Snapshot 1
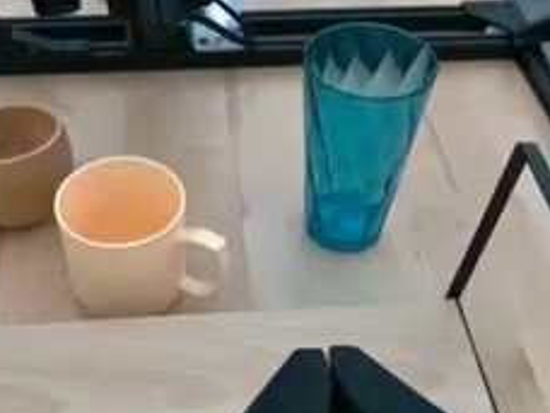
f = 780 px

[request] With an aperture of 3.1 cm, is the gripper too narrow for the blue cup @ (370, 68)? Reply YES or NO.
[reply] YES.
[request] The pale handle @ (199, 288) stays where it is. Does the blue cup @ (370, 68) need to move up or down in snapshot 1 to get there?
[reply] Down.
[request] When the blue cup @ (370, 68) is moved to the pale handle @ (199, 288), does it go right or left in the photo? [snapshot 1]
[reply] Left.
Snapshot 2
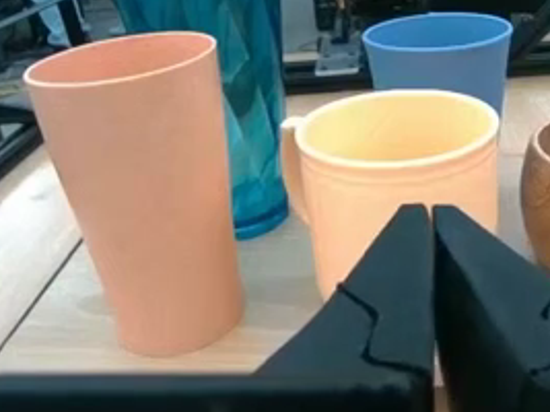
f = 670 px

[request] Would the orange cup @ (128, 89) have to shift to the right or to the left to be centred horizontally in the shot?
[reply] Right.
